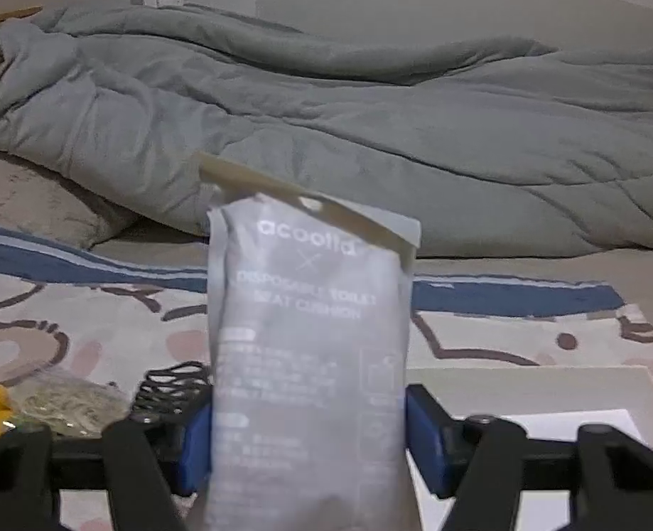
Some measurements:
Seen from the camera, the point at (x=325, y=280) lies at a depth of 0.134 metres.
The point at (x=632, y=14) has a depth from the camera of 1.024 metres.
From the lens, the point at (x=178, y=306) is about 0.542 metres away.
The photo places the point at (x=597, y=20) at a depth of 1.037 metres.
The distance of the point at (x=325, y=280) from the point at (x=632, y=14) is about 1.311 metres.
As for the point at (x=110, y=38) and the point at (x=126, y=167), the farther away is the point at (x=110, y=38).
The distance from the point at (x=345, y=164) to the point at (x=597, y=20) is 0.824 metres.
